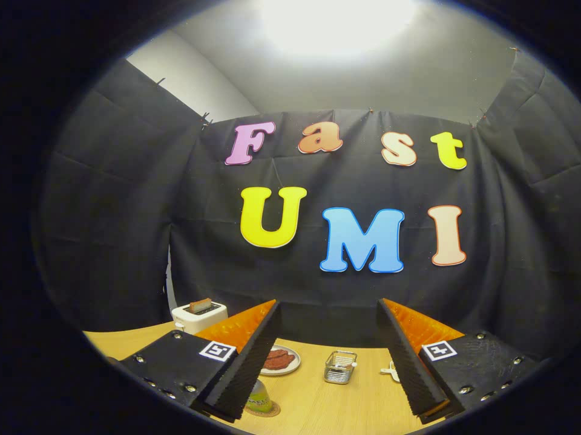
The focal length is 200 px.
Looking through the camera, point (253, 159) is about 0.985 m away.
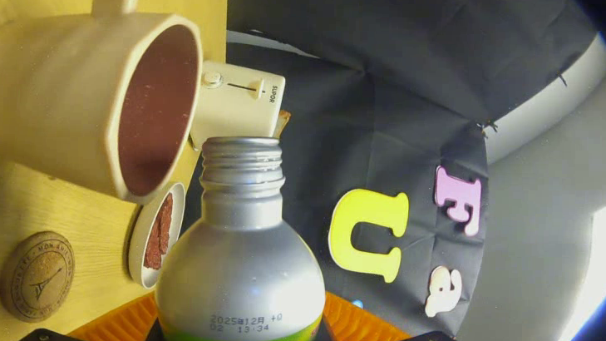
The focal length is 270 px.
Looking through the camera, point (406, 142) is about 1.002 m away.
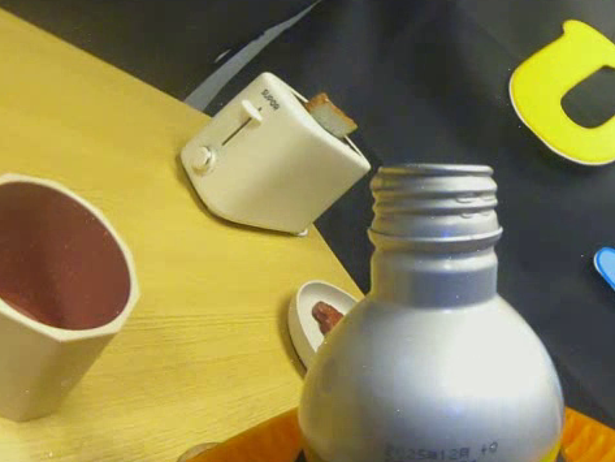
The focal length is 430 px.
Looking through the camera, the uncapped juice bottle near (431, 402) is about 0.075 m away.
